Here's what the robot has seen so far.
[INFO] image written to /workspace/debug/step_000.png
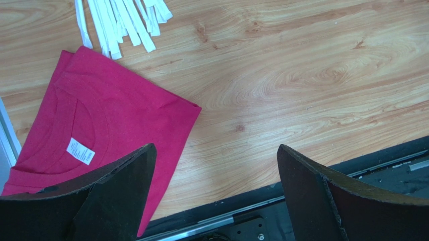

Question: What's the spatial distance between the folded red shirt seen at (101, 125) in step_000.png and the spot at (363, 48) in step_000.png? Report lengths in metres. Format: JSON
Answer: {"estimate_m": 0.469}

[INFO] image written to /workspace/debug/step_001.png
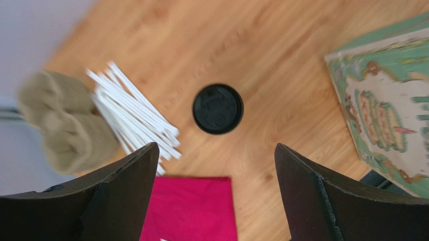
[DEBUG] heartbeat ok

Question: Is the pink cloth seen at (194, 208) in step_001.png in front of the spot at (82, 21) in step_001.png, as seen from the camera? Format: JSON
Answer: {"estimate": true}

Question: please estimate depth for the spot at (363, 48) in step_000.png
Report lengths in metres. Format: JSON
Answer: {"estimate_m": 0.391}

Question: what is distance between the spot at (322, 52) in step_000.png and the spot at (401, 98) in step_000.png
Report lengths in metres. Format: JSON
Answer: {"estimate_m": 0.186}

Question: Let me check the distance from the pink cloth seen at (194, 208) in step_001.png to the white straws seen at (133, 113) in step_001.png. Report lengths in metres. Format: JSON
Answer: {"estimate_m": 0.251}

